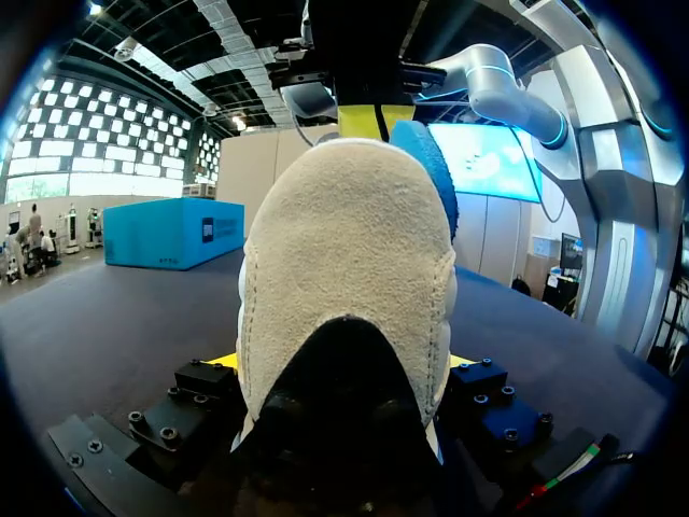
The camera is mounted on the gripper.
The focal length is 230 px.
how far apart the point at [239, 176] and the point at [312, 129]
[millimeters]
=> approximately 1009 millimeters
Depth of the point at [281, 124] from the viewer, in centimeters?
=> approximately 451.4 centimeters
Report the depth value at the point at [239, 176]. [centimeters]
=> approximately 235.8 centimeters
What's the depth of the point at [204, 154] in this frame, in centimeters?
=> approximately 465.9 centimeters
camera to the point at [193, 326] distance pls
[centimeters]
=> approximately 17.9 centimeters
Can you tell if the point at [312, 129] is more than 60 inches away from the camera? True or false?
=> true
